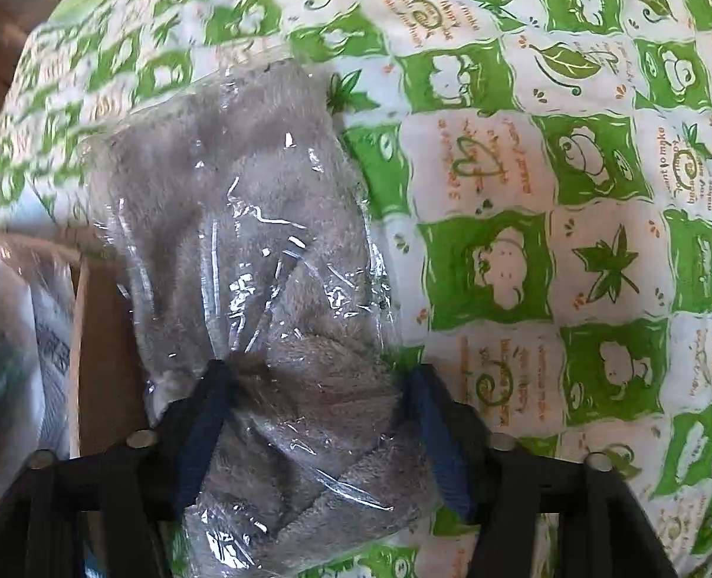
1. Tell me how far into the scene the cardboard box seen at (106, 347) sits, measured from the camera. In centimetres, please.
9 cm
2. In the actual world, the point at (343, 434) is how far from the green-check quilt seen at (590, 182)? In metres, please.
0.12 m
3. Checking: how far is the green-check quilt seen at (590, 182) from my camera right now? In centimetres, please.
10 cm
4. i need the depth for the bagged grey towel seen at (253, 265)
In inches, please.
4 in
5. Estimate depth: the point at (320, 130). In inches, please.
5 in
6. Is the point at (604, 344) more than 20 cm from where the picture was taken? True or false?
False
